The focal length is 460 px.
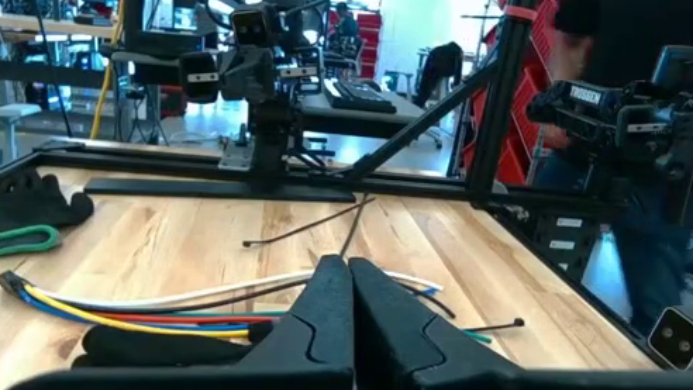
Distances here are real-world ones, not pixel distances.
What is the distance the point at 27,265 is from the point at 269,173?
38.8cm

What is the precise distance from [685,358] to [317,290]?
0.455 meters

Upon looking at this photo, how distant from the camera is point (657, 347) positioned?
43.5 centimetres

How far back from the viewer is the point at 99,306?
0.348 meters

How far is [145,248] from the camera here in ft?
1.486

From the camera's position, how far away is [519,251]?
588 mm

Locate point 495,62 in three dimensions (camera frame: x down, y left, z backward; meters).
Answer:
(-0.204, -0.227, -0.724)

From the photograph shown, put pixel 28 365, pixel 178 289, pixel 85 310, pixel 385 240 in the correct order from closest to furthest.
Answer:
pixel 28 365
pixel 85 310
pixel 178 289
pixel 385 240

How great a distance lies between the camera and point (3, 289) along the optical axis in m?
0.355

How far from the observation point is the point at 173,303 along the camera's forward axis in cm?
38.3

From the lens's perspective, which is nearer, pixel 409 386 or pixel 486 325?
pixel 409 386

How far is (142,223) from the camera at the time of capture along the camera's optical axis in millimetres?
505

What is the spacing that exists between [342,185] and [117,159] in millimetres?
355

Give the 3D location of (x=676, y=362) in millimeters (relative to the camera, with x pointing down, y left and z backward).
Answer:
(146, -286, -414)

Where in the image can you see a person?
(645, 72)

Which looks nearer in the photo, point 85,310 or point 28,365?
point 28,365

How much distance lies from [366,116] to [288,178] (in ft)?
1.834

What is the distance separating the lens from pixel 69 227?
0.473 meters
